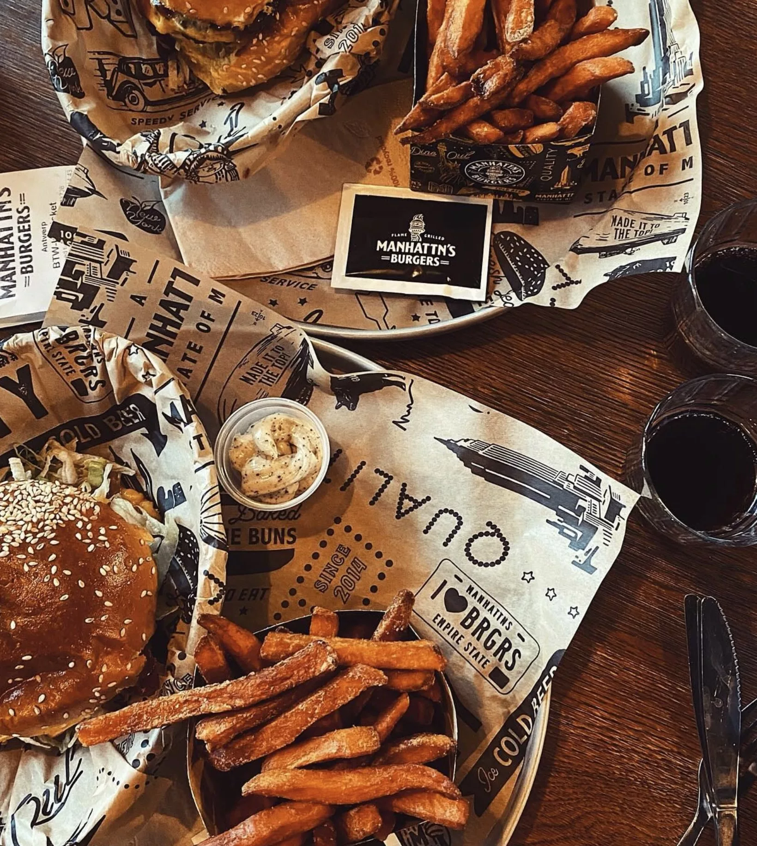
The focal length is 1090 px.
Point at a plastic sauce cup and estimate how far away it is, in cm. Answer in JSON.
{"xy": [244, 426], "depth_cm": 56.9}
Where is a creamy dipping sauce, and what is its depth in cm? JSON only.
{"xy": [276, 458], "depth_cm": 55.5}
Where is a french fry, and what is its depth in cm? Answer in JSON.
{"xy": [210, 696], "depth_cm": 49.0}
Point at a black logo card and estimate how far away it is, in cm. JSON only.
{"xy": [413, 244], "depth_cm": 60.3}
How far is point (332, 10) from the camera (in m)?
0.607
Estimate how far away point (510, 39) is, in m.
0.550
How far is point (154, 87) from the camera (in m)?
0.628
